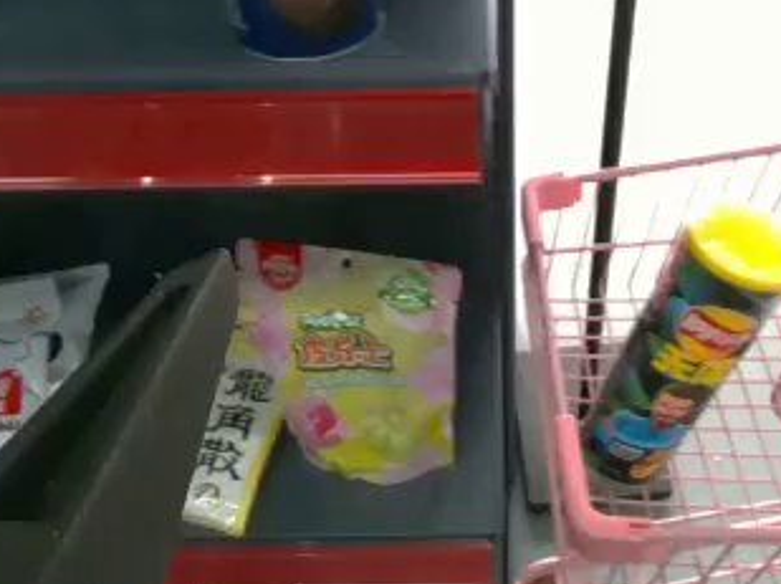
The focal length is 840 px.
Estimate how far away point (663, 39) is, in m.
2.188
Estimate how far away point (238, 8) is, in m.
0.352
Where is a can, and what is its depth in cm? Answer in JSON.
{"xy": [736, 261], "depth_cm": 43.9}
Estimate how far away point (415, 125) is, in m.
0.359
